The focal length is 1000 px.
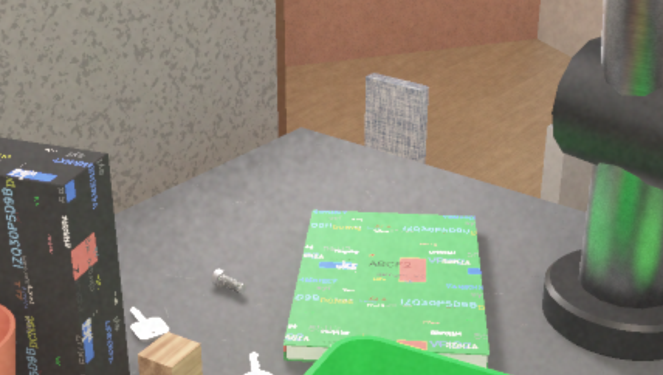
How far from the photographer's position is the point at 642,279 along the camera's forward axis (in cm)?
83.0

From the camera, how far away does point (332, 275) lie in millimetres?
928

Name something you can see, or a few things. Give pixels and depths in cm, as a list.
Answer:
- key [147,327]: 87.0 cm

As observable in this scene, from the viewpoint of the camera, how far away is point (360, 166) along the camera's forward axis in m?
1.187

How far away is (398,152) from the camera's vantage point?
292.3cm

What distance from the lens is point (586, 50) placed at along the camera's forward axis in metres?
0.813

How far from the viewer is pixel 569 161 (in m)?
2.383
